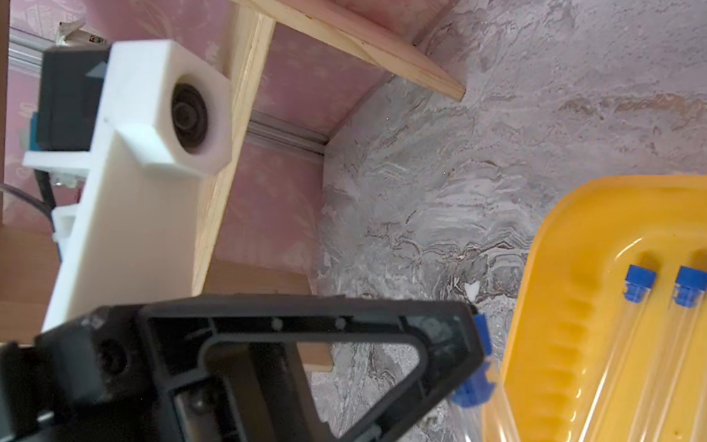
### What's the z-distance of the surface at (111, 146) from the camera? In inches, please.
5.5 in

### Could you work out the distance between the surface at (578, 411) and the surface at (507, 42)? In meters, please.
0.321 m

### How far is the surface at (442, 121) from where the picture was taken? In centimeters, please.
53.5 cm

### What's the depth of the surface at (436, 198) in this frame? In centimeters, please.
51.5 cm

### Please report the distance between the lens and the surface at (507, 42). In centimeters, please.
46.1 cm

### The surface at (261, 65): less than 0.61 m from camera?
yes

